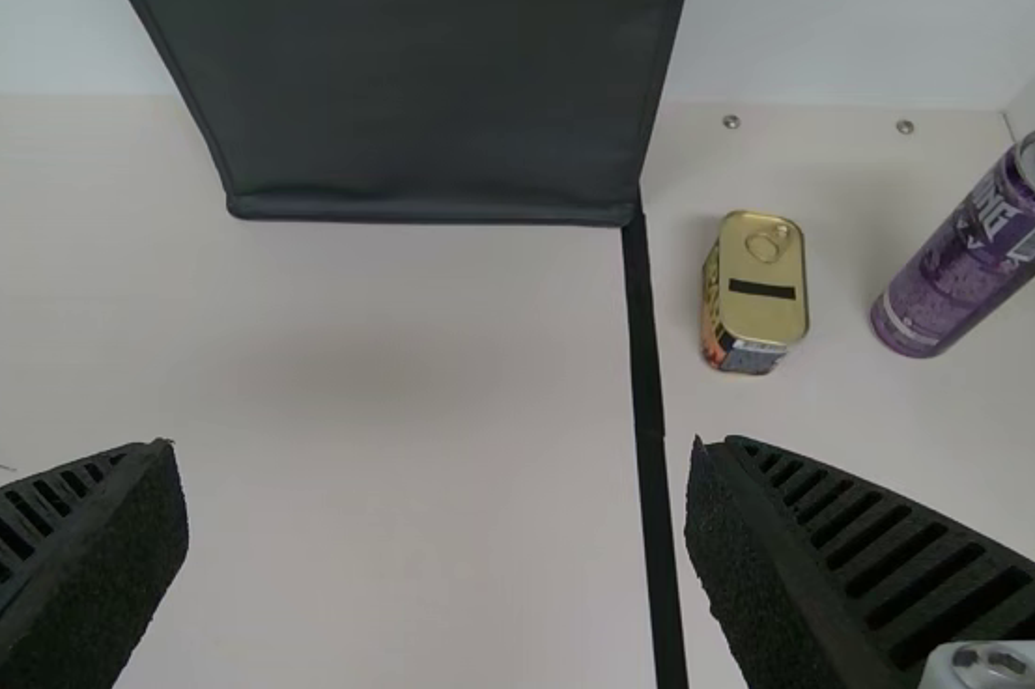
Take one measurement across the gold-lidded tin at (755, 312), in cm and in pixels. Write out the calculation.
Physical span ≈ 10.7 cm
Edges: (755, 213), (755, 374)
Span in the image = 374 - 213 = 161 px
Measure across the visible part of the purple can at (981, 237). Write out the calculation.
Physical span ≈ 5.5 cm
Edges: (954, 210), (1026, 281)
Span in the image = sqrt((1026 - 954)^2 + (281 - 210)^2) = 101 px
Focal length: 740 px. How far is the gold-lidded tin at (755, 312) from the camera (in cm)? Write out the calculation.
Distance from the camera = focal length * physical span / span in the image = 740 * 10.7 / 161 = 49.2 cm
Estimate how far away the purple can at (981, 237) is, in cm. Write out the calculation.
Distance from the camera = focal length * physical span / span in the image = 740 * 5.5 / 101 = 40.3 cm
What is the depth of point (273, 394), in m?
0.48
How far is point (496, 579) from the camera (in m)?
0.43
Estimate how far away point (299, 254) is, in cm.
52.3
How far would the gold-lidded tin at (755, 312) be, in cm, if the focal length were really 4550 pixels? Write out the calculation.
Distance from the camera = focal length * physical span / span in the image = 4550 * 10.7 / 161 = 302.4 cm
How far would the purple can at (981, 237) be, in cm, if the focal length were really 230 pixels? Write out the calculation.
Distance from the camera = focal length * physical span / span in the image = 230 * 5.5 / 101 = 12.5 cm
